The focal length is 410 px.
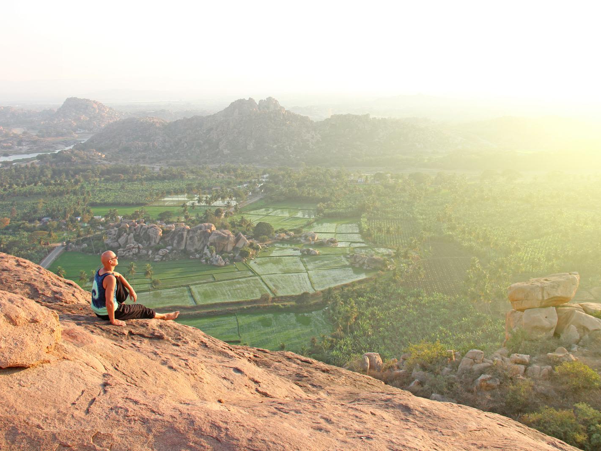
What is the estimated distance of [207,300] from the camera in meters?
39.9

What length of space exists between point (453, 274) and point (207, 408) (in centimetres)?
3894

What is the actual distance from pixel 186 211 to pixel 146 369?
2420 inches

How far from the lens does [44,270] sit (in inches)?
468

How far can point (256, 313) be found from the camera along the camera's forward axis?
124ft

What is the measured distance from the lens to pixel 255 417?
7.24m

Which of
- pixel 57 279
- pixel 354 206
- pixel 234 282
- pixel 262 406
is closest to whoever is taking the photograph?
pixel 262 406

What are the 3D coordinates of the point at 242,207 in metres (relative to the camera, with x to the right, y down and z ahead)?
(-10.42, -3.23, 73.20)

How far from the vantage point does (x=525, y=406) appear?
42.9 ft

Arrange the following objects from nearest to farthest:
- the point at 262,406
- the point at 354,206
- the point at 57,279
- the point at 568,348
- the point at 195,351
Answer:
the point at 262,406
the point at 195,351
the point at 57,279
the point at 568,348
the point at 354,206

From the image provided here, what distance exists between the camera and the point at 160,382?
25.4 feet

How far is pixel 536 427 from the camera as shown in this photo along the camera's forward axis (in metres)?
11.8

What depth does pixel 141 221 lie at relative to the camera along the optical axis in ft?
196

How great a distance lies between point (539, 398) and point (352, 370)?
6.80 m

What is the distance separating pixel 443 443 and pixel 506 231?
166 ft

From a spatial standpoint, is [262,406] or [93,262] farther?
[93,262]

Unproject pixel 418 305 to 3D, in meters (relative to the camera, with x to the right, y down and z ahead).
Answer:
(10.25, 6.90, 35.20)

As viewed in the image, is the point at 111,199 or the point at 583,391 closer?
the point at 583,391

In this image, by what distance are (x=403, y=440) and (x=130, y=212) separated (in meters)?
70.4

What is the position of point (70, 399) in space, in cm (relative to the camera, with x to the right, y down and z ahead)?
(-352, 267, 624)

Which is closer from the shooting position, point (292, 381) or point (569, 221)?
point (292, 381)

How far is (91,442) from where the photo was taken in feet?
18.7

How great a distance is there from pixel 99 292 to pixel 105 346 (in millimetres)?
1528
